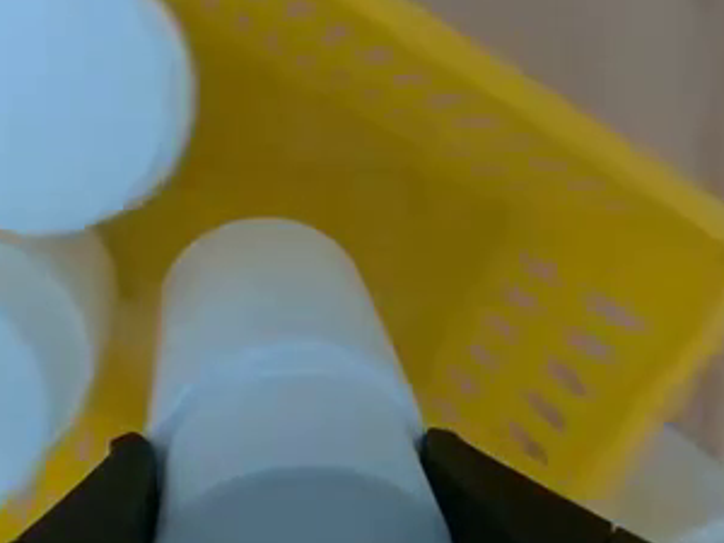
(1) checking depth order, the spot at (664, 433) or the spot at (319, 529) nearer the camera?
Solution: The spot at (319, 529).
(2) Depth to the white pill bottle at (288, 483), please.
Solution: Approximately 8.0 cm.
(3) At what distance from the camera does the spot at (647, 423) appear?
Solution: Approximately 15.3 cm.
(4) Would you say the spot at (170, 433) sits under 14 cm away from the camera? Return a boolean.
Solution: True
